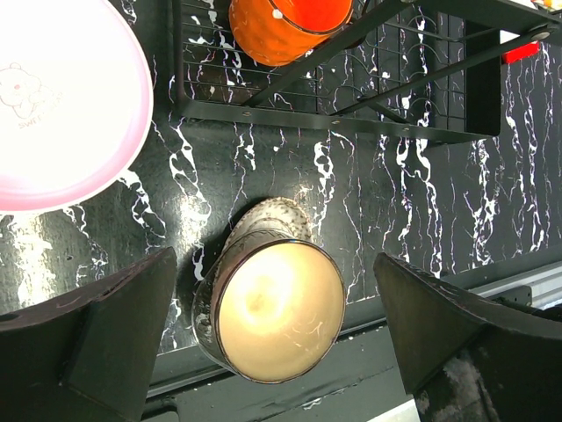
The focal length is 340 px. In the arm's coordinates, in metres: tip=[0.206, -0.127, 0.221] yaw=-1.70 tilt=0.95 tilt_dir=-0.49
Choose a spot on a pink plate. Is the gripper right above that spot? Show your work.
Pink plate: at (76, 100)
Where the gripper would land: (182, 232)
Offset right in the image: about -0.092 m
Offset up in the image: about 0.114 m
Image right, in the arm's axes = (cos(yaw), sin(yaw)) = (cos(-1.70), sin(-1.70)) = (-0.129, -0.992)
Image up, in the arm's axes = (-sin(yaw), cos(yaw)) = (0.992, -0.129)
Move = offset right * image right + offset up * image up = -0.092 * (-0.129, -0.992) + 0.114 * (0.992, -0.129) = (0.125, 0.077) m
Goal = tip + move = (0.206, -0.127) + (0.125, 0.077) = (0.331, -0.050) m
Length of the move = sqrt(0.125^2 + 0.077^2) = 0.147 m
Lined up (within 0.02 m)? 0.147 >= 0.02, so no
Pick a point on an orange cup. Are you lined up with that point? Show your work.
Orange cup: at (274, 31)
Where the gripper would land: (182, 232)
Offset right in the image: about 0.055 m
Offset up in the image: about 0.174 m
Image right, in the arm's axes = (cos(yaw), sin(yaw)) = (cos(-1.70), sin(-1.70)) = (-0.129, -0.992)
Image up, in the arm's axes = (-sin(yaw), cos(yaw)) = (0.992, -0.129)
Move = offset right * image right + offset up * image up = 0.055 * (-0.129, -0.992) + 0.174 * (0.992, -0.129) = (0.166, -0.077) m
Goal = tip + move = (0.206, -0.127) + (0.166, -0.077) = (0.372, -0.204) m
Length of the move = sqrt(0.166^2 + (-0.077)^2) = 0.183 m
Lined up (within 0.02 m)? 0.183 >= 0.02, so no
